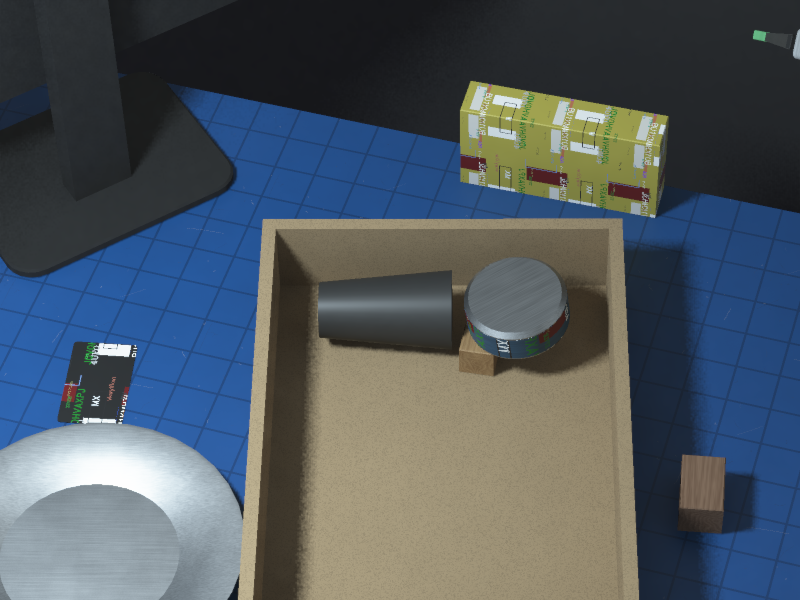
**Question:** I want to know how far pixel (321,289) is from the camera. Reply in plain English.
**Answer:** It's roughly 2.37 m from the lens.

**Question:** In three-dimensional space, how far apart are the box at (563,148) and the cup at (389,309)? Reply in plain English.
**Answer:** That's roughly 0.23 m.

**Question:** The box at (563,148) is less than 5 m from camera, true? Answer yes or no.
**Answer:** Yes.

